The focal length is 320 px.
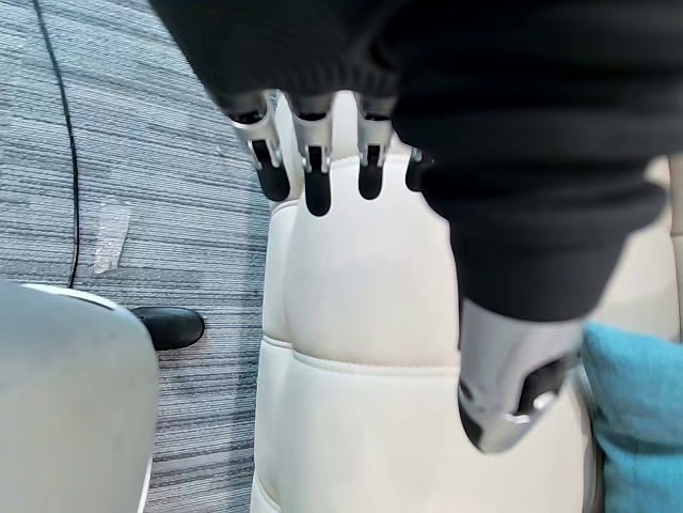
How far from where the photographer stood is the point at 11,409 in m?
0.140

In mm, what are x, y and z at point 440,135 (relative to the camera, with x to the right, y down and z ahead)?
(18, -26, 66)

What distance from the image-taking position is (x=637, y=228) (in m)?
0.062

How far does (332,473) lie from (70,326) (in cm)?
23.8

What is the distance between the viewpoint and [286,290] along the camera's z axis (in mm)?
414

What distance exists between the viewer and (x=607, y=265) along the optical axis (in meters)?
0.064

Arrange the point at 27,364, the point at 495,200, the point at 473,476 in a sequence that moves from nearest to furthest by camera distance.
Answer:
1. the point at 495,200
2. the point at 27,364
3. the point at 473,476

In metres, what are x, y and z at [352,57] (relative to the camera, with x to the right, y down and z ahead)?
(0.000, -0.044, 0.069)

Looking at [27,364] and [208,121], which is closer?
[27,364]

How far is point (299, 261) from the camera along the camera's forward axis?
0.385 m

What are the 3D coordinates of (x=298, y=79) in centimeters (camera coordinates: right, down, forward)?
(-1.3, -4.4, 7.8)

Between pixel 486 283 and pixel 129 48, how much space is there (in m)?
0.766

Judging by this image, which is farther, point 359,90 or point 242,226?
point 242,226

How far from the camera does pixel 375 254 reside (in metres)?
0.303

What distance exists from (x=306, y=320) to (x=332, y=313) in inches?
1.76

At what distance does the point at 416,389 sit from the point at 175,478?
19.71 inches

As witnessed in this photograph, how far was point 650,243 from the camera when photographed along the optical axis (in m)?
0.487

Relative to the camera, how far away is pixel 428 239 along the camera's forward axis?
0.299 meters

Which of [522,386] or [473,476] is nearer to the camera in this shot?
[522,386]

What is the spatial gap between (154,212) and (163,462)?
41.7cm

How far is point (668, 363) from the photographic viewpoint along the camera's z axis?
0.985ft

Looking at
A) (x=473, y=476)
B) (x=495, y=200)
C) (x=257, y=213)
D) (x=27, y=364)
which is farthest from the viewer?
(x=257, y=213)

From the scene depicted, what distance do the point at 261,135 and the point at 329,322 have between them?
223 mm
